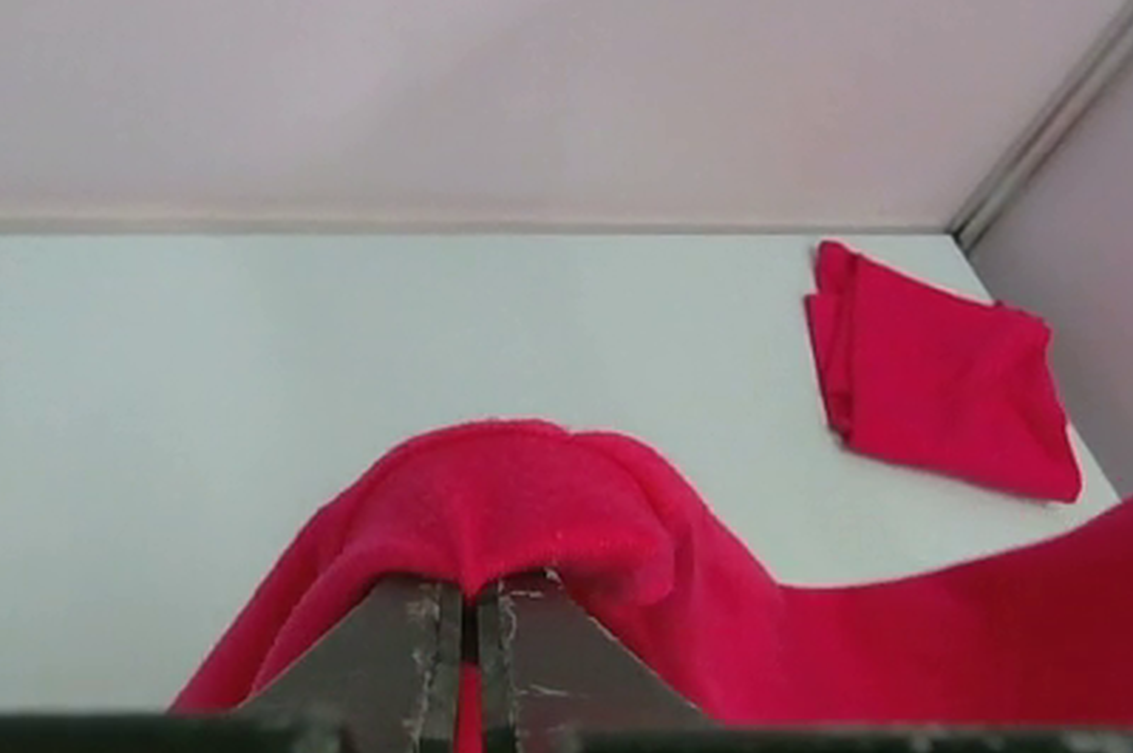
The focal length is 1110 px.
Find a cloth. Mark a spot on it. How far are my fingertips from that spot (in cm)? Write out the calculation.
Where the fingertips would meet: at (471, 519), depth ≈ 14.9 cm
Cloth: at (933, 377), depth ≈ 96.6 cm
Forward = object depth - fingertip depth = 96.6 - 14.9 = 81.7 cm
Right of the fingertips ≈ 39.4 cm
Down from the fingertips ≈ -2.7 cm
Straight-line distance = √(forward² + right² + down²) = √(81.7² + 39.4² + (-2.7)²) = 90.7 cm
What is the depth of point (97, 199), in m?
0.854
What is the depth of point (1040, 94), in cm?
103.6
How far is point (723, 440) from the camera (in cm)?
89.2
